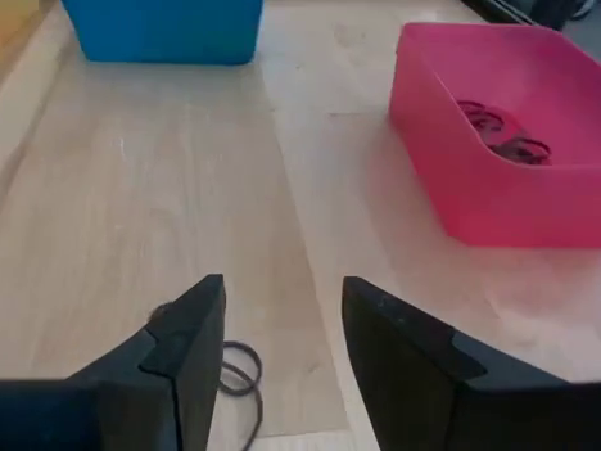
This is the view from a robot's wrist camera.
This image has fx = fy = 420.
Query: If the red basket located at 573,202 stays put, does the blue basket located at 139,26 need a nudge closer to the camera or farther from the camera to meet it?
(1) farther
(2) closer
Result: (2)
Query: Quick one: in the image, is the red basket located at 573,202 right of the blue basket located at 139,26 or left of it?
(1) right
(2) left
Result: (1)
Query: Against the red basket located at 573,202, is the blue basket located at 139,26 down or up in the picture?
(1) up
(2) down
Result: (1)
